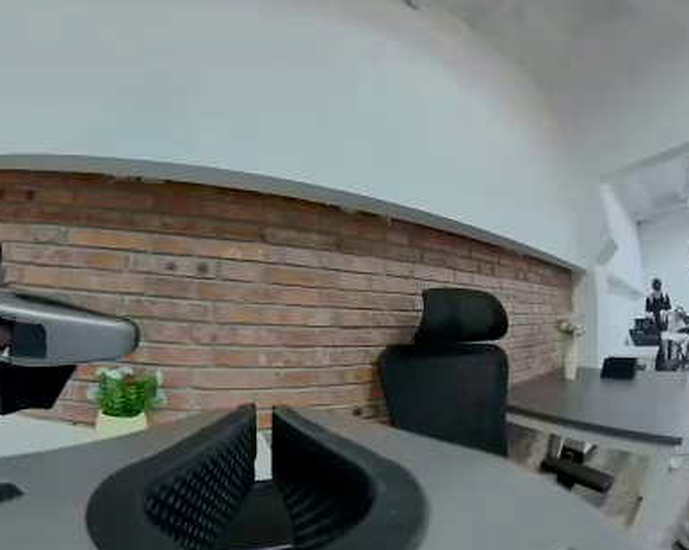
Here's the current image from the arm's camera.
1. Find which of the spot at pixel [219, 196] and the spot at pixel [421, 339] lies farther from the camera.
the spot at pixel [421, 339]
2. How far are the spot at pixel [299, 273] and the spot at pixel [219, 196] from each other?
~33.3 centimetres
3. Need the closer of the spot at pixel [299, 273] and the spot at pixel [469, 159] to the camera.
the spot at pixel [299, 273]
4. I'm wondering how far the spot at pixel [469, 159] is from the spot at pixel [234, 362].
~120.0 centimetres
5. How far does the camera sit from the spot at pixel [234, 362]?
~67.3 centimetres
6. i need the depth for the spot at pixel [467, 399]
~89.2 centimetres
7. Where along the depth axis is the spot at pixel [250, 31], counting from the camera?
~70.4 centimetres
